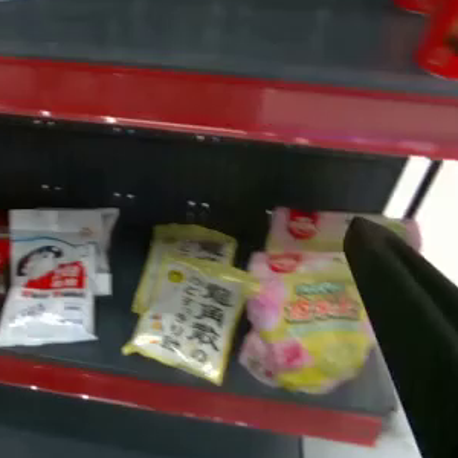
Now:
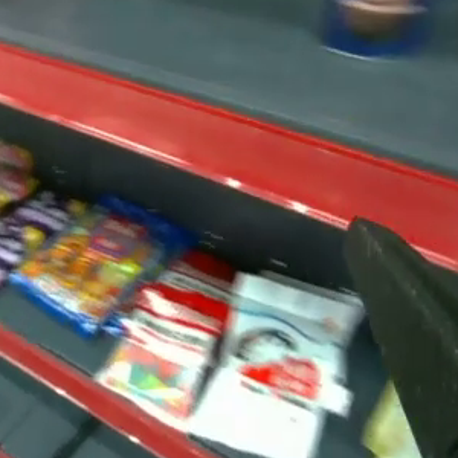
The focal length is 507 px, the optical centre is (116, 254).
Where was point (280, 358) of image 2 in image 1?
[53, 266]
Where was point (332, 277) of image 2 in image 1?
[86, 197]
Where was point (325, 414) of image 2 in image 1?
[94, 297]
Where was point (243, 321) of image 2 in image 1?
[18, 247]
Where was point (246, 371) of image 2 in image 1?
[29, 284]
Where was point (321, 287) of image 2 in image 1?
[82, 208]
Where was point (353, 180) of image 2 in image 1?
out of view
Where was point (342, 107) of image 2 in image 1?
out of view
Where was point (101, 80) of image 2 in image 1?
out of view
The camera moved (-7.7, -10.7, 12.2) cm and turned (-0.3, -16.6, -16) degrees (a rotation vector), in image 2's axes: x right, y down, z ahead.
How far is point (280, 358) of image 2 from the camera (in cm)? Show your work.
Match in image 1: (53, 266)
Lens distortion: small
Corrected for the turn = (53, 266) rotated by (0.3, 16.6, 16) degrees = (199, 266)
Parallax in y = 266 - 358 = -92 px
Pixels from centre = 266 - 254 = 12 px
Depth = (focal length * move down - pixels from centre * move ahead) / parallax = (507 * (-10.7) - 12 * 12.2) / (-92) = (-5424.9 - 146.4) / (-92) = -5571.3 / (-92) = 60.6 cm
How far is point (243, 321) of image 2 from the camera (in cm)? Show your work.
Match in image 1: (18, 247)
Lens distortion: small
Corrected for the turn = (18, 247) rotated by (0.3, 16.6, 16) degrees = (170, 238)
Parallax in y = 238 - 321 = -83 px
Pixels from centre = 238 - 254 = -16 px
Depth = (focal length * move down - pixels from centre * move ahead) / parallax = (507 * (-10.7) - (-16) * 12.2) / (-83) = (-5424.9 - (-195.2)) / (-83) = -5229.7 / (-83) = 63.0 cm
